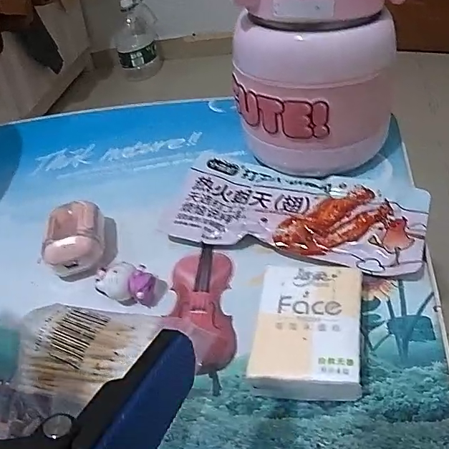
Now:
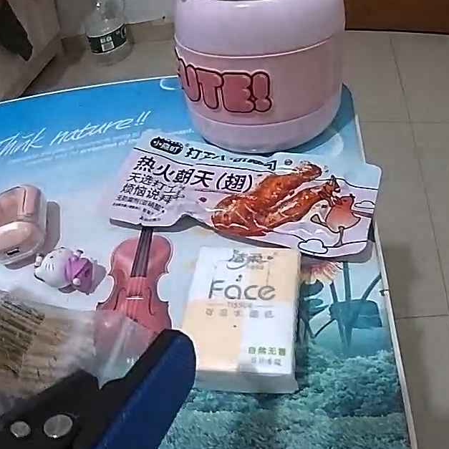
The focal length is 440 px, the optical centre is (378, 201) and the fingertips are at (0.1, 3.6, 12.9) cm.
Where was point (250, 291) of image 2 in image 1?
[318, 307]
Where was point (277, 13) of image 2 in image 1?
[336, 45]
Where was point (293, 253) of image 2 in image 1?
[354, 271]
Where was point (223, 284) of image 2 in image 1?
[291, 300]
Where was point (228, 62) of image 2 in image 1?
[288, 90]
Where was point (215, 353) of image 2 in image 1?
[286, 364]
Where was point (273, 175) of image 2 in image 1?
[330, 198]
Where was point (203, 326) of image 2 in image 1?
[273, 339]
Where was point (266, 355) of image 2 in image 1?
[335, 365]
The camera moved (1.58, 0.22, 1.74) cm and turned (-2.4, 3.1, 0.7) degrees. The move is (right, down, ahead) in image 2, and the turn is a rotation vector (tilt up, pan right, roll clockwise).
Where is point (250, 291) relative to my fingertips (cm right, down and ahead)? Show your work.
In image 1: (318, 307)
Lens distortion: too large to triangulate
Estimated depth ≈ 17.0 cm
Right of the camera ≈ -5.2 cm
Down from the camera ≈ 3.7 cm
From the fingertips = (right, down, depth) − fingertips = (-5.2, 3.7, 17.0) − (0.1, 3.6, 12.9) = (-5.3, 0.1, 4.1) cm
Between the fingers? no
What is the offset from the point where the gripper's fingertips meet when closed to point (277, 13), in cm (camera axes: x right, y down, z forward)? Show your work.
In image 1: (336, 45)
Lens distortion: too large to triangulate
Estimated depth ≈ 20.0 cm
Right of the camera ≈ -5.0 cm
Down from the camera ≈ -9.4 cm
From the fingertips = (right, down, depth) − fingertips = (-5.0, -9.4, 20.0) − (0.1, 3.6, 12.9) = (-5.1, -13.0, 7.1) cm
Between the fingers? no
